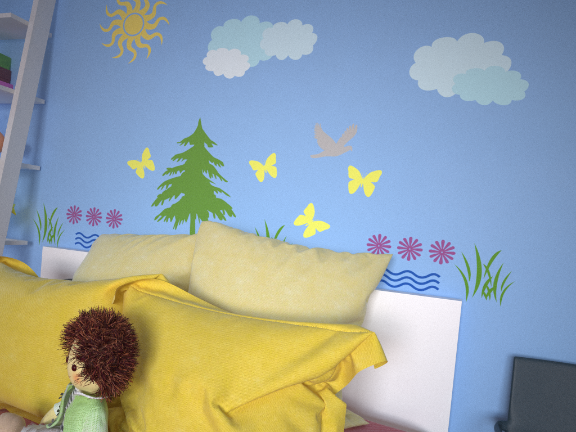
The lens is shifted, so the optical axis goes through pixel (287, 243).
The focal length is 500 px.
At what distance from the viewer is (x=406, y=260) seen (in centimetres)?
156

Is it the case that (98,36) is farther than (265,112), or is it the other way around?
(98,36)

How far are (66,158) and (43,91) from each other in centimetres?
30

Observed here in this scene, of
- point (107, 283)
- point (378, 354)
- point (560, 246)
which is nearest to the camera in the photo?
point (378, 354)

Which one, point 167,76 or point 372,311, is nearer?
point 372,311

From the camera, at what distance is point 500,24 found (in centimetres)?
147

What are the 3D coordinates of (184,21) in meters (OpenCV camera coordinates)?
(-0.38, -0.81, 1.82)

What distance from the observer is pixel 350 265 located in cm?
140

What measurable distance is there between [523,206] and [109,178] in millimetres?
1464

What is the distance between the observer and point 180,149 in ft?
5.99

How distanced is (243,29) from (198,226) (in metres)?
0.71

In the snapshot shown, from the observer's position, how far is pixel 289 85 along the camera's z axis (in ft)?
5.53

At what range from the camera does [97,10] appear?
1.95 meters

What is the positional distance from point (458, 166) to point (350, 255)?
1.43 ft

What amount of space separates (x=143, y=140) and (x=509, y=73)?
1273 mm

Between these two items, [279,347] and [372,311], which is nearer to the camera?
[279,347]

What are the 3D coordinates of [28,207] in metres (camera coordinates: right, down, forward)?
(-1.07, -0.15, 2.06)

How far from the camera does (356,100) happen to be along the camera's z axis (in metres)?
1.61

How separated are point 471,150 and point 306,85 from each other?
58cm

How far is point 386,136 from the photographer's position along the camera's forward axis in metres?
1.58

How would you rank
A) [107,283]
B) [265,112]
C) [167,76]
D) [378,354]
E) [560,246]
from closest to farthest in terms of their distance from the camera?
[378,354] → [107,283] → [560,246] → [265,112] → [167,76]

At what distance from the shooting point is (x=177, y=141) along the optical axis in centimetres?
183

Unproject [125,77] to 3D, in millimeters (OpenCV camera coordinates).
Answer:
(-623, -636, 1906)
